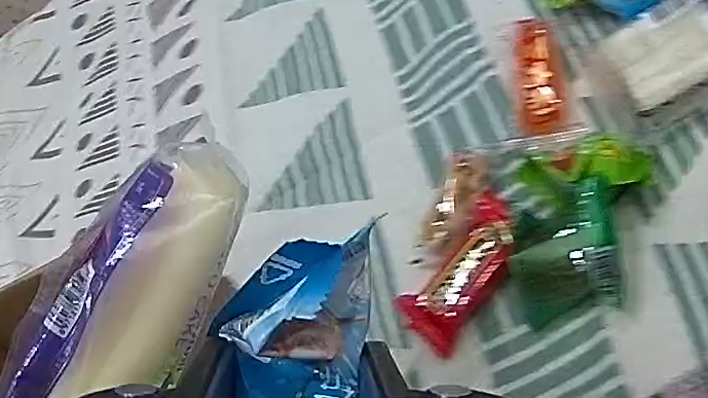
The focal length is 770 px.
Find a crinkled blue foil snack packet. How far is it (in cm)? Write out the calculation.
Position in the image: (295, 323)
Edges: (235, 349), (360, 353)
Apparent size = √((360 − 235)² + (353 − 349)²) = 125 px
True size ≈ 2.2 cm
Depth = focal length × true size / apparent size = 770 × 2.2 / 125 = 13.6 cm
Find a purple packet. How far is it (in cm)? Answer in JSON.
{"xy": [72, 282], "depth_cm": 18.0}
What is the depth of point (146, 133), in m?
0.541
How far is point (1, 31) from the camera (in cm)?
99.6
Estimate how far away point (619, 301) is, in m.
0.285
